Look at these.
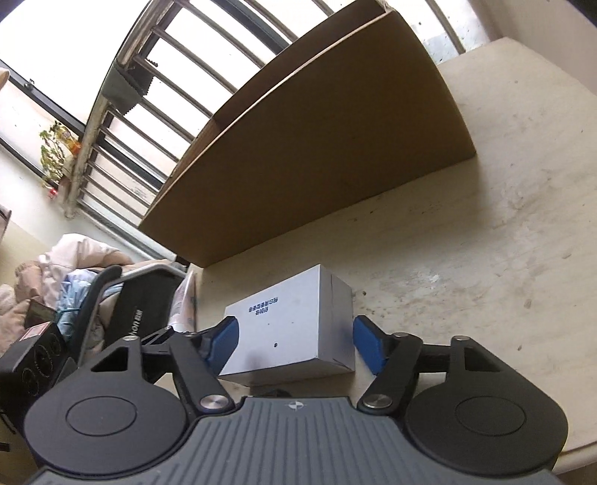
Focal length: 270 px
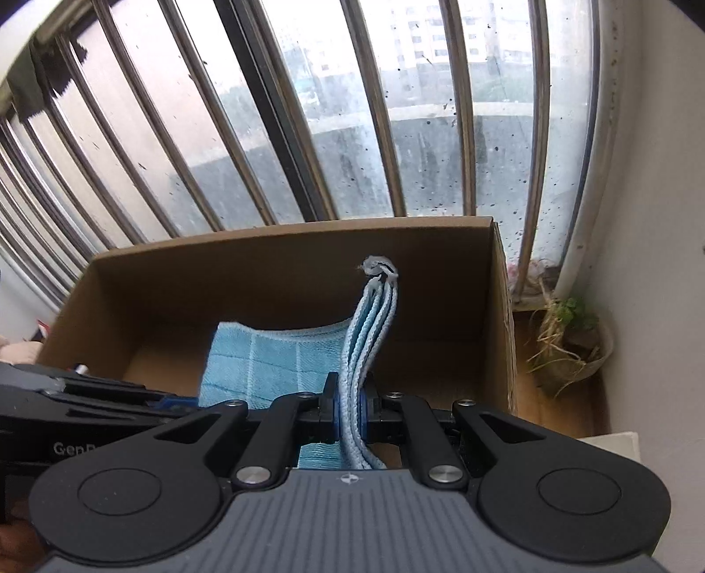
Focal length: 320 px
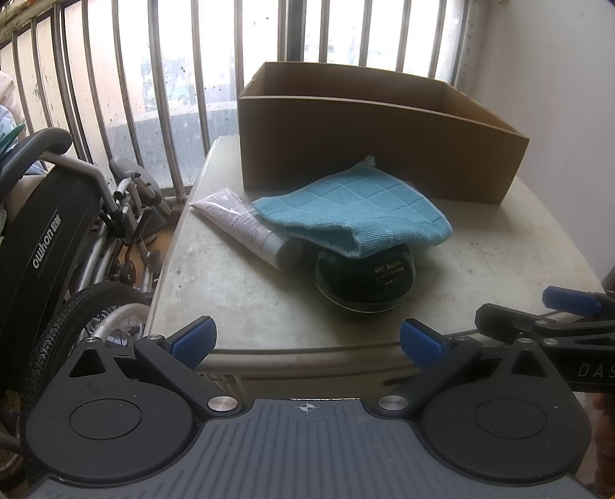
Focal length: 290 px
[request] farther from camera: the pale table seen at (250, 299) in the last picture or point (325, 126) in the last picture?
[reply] Point (325, 126) in the last picture
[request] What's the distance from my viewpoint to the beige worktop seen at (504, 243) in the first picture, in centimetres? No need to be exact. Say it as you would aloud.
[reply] Twelve centimetres
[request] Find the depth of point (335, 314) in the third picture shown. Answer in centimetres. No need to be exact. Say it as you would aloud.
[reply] Twenty-three centimetres
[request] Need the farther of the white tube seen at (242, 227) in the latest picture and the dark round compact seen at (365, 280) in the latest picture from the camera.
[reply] The white tube
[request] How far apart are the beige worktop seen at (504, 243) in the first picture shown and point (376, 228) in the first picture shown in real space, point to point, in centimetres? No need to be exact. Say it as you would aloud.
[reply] Nine centimetres
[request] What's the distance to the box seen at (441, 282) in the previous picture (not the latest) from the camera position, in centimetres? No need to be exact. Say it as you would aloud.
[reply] Nineteen centimetres
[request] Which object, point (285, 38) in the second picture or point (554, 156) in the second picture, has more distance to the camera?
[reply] Point (554, 156) in the second picture
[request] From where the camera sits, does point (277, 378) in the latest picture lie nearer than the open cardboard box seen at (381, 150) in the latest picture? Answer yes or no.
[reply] Yes
